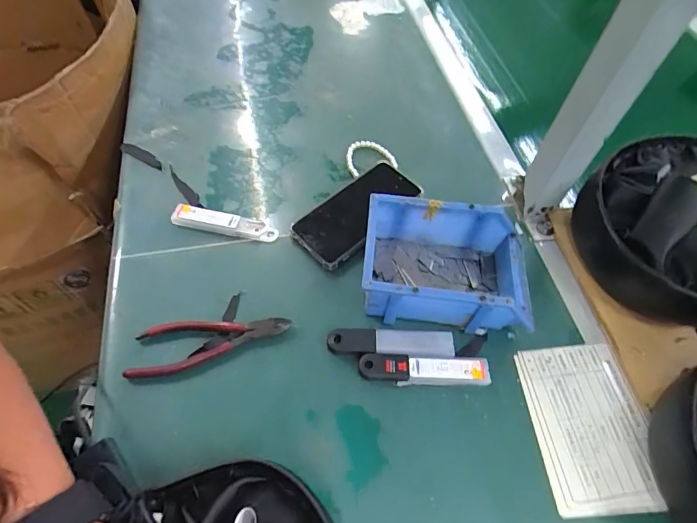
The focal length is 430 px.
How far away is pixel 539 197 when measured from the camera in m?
0.517

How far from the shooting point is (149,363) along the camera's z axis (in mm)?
425

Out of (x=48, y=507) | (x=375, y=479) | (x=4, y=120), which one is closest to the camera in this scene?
(x=48, y=507)

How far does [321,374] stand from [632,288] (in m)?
0.342

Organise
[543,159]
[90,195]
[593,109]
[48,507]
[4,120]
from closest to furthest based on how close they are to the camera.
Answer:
[48,507] → [593,109] → [543,159] → [4,120] → [90,195]

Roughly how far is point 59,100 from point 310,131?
350mm

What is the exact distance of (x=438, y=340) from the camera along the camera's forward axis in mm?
445

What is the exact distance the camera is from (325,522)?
30.3 cm

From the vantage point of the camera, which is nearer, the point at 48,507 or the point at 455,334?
the point at 48,507

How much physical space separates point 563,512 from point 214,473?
301 mm

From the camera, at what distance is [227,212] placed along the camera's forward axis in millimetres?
537

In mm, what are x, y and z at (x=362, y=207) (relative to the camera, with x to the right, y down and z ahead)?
(17, -67, 531)

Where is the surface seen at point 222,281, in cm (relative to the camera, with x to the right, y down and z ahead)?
(-14.5, 2.3, 49.2)

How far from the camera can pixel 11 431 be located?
231mm

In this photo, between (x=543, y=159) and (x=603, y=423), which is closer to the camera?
(x=603, y=423)

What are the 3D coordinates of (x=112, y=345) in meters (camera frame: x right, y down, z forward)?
(-0.240, 0.086, 0.434)

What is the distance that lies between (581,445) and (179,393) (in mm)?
388

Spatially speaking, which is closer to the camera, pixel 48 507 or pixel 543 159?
pixel 48 507

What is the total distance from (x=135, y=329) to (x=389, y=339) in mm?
265

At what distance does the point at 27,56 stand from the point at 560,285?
3.997 feet

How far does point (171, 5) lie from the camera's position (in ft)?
2.790

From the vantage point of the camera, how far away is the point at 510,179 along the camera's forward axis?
584 mm

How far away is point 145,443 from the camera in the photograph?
0.390m
